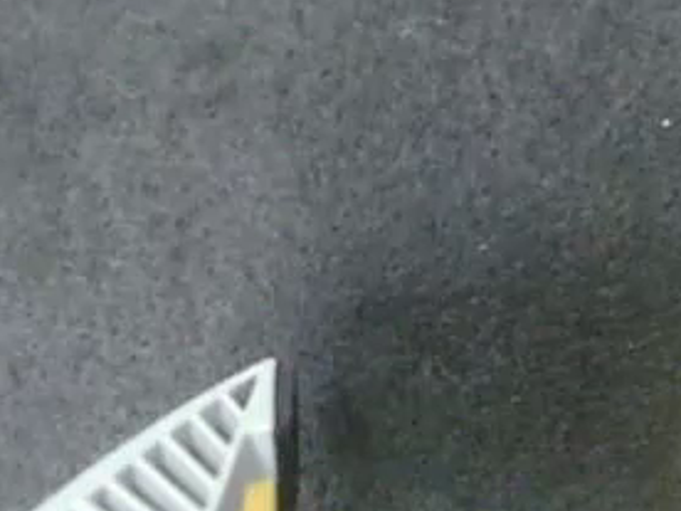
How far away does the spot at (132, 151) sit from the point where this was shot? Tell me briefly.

The depth is 13 centimeters.

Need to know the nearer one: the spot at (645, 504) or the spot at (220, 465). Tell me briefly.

It looks like the spot at (220, 465) is nearer.

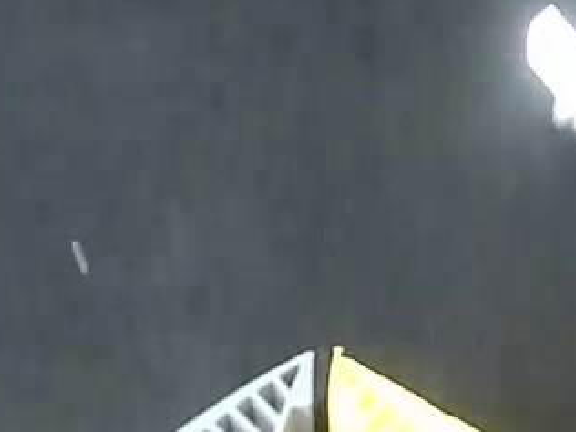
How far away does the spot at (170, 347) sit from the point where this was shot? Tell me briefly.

The depth is 18 centimeters.

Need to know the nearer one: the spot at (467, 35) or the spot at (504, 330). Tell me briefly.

It looks like the spot at (504, 330) is nearer.

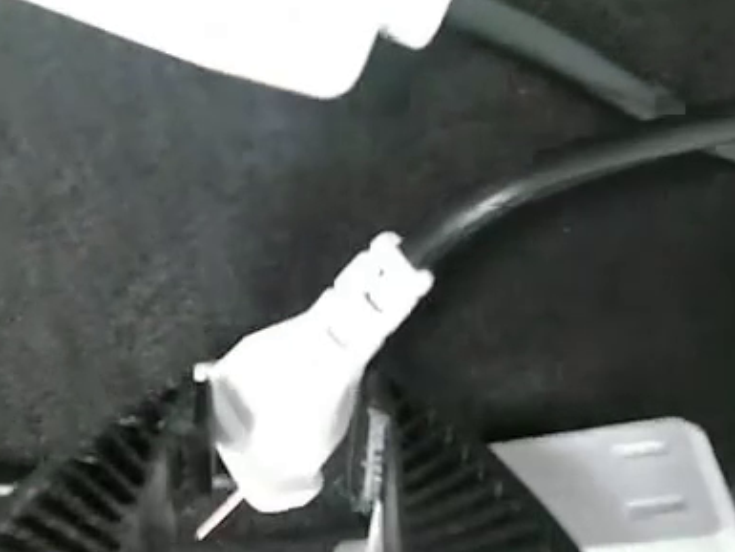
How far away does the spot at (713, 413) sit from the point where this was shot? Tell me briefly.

The depth is 14 centimeters.

